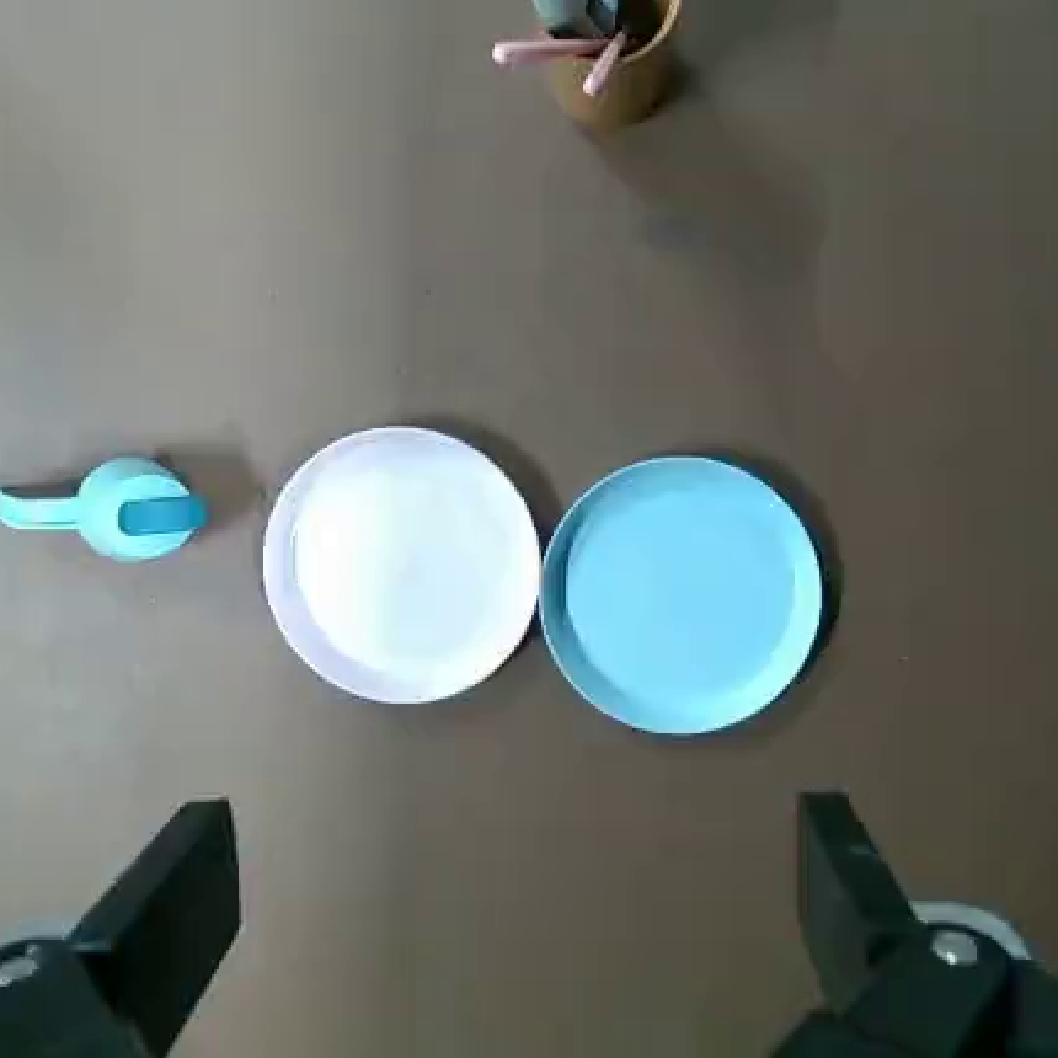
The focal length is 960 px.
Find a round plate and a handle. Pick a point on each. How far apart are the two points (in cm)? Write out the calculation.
Round plate: at (402, 554), depth ≈ 64.0 cm
Handle: at (35, 515), depth ≈ 59.6 cm
Gap across the image ≈ 22.5 cm
Depth gap = 64.0 − 59.6 = 4.4 cm
Total distance = √(gap across the image² + depth gap²) = √(22.5² + 4.4²) = 22.9 cm
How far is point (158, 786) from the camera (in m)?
0.664
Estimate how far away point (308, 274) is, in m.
0.630
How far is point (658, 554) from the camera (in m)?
0.633
